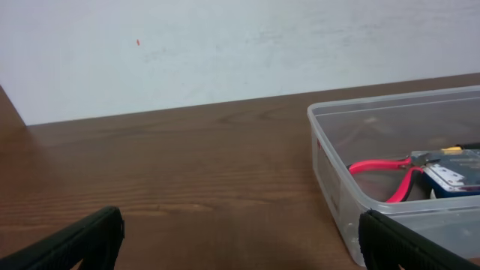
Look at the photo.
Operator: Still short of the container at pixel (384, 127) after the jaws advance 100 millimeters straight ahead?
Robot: yes
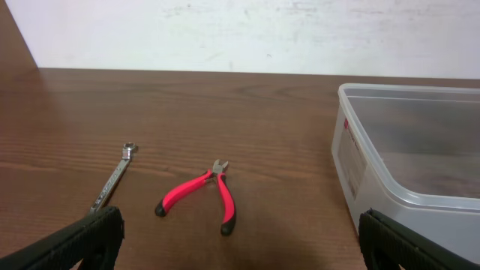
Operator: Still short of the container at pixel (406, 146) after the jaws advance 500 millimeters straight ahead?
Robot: no
